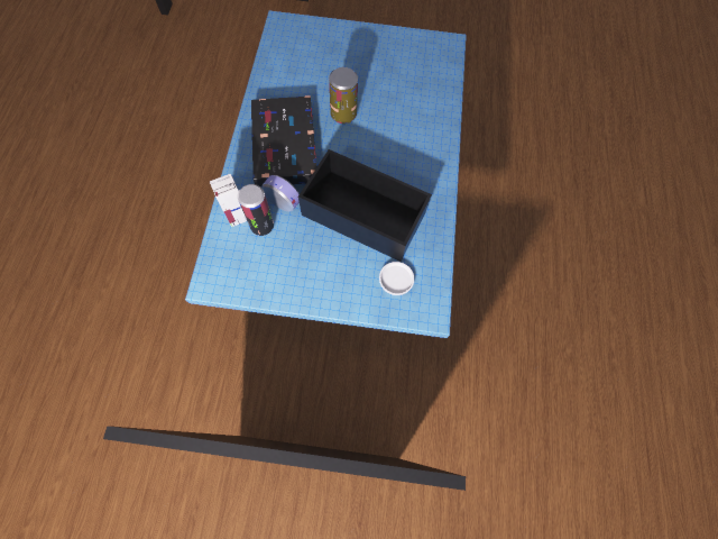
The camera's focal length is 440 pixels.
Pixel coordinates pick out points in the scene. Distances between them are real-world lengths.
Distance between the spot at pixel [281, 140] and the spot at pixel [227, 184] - 22 cm
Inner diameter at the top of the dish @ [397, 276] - 7 cm
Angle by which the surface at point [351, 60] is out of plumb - 90 degrees
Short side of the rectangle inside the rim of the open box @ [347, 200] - 12 cm
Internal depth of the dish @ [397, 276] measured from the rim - 1 cm
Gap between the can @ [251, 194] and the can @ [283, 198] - 3 cm
